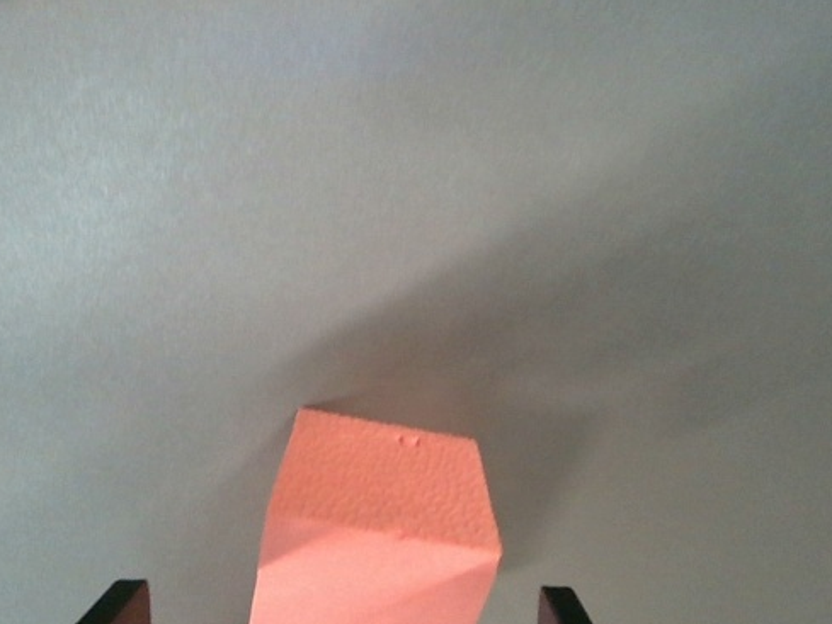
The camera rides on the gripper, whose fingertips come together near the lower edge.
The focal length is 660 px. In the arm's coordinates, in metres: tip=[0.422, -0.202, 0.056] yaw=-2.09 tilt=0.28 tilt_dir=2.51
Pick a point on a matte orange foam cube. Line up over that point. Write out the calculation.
Matte orange foam cube: at (378, 550)
Spot straight below the gripper: (347, 603)
Error right in the picture ≈ 0.008 m
Error up in the picture ≈ 0.016 m
Picture right, in the arm's axes = (cos(yaw), sin(yaw)) = (cos(-2.09), sin(-2.09)) = (-0.496, -0.868)
Picture up, in the arm's axes = (-sin(yaw), cos(yaw)) = (0.868, -0.496)
Move = error right × picture right + error up × picture up = 0.008 × (-0.496, -0.868) + 0.016 × (0.868, -0.496) = (0.010, -0.015) m
New position = tip + move = (0.422, -0.202) + (0.010, -0.015) = (0.432, -0.217) m
Distance to move = √(0.010² + (-0.015)²) = 0.018 m
Lined up already (within 0.02 m)? 0.018 < 0.02, so yes
